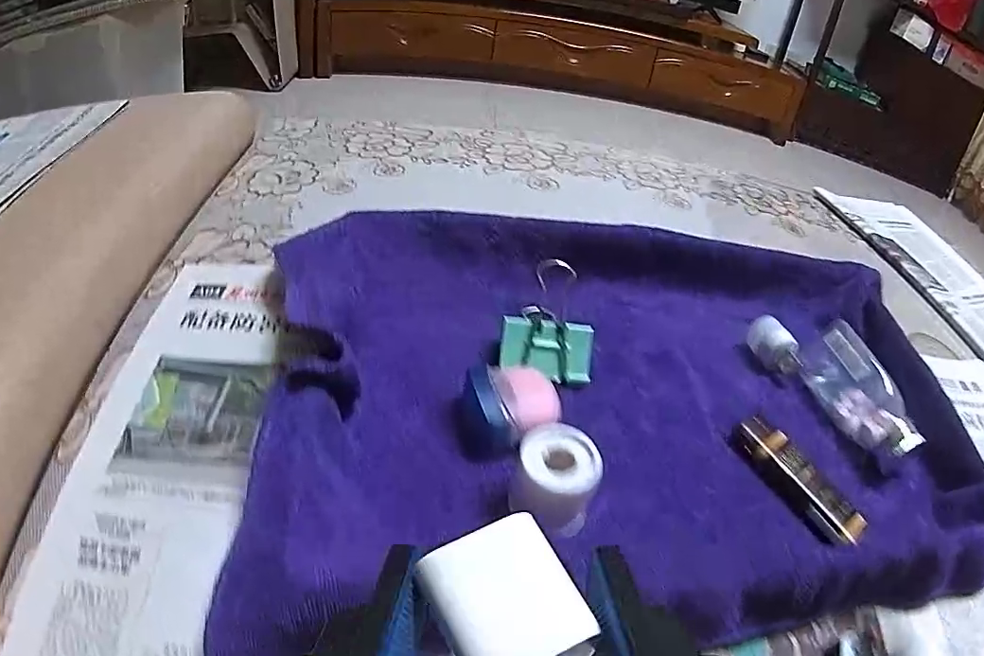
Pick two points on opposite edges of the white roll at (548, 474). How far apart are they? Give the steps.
Physical span ≈ 2.8 cm
Edges: (517, 462), (594, 493)
Span in the image = √((594 - 517)² + (493 - 462)²) = 83 px
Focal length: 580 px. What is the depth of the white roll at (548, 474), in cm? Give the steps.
Depth = focal length × physical span / span in the image = 580 × 2.8 / 83 = 19.6 cm
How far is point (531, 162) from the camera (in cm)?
43.8
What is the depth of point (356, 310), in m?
0.256
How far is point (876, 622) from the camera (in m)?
0.206
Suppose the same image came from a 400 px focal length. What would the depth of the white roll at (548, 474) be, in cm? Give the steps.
Depth = focal length × physical span / span in the image = 400 × 2.8 / 83 = 13.5 cm
